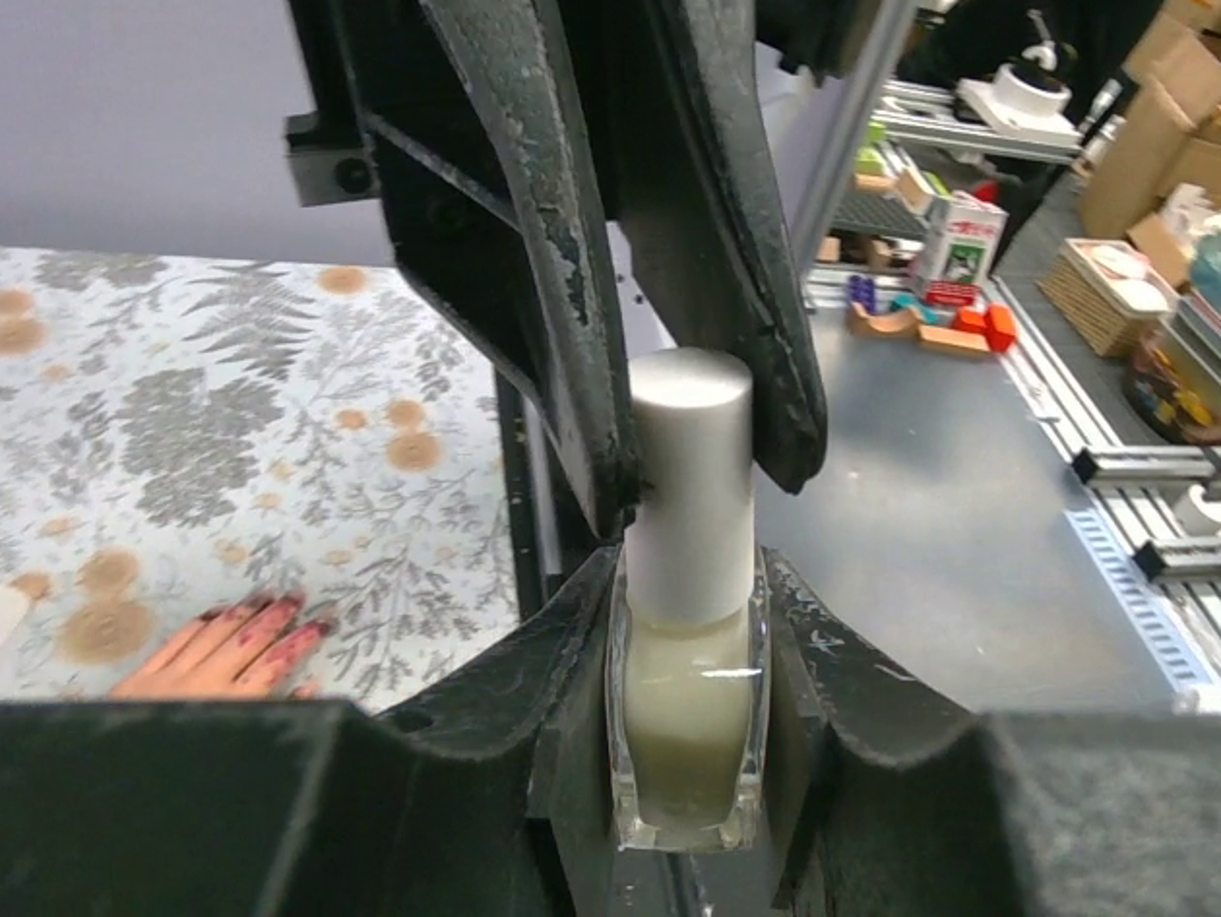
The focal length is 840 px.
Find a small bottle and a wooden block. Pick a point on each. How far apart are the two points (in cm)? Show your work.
Small bottle: pixel (688, 592), depth ≈ 9.8 cm
Wooden block: pixel (940, 340), depth ≈ 87.3 cm
Gap in the image plane ≈ 28.9 cm
Depth gap = 87.3 − 9.8 = 77.5 cm
Distance = √(gap in the image plane² + depth gap²) = √(28.9² + 77.5²) = 82.7 cm
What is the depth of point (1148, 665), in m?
0.651
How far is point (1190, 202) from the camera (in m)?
2.759
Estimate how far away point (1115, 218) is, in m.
2.984
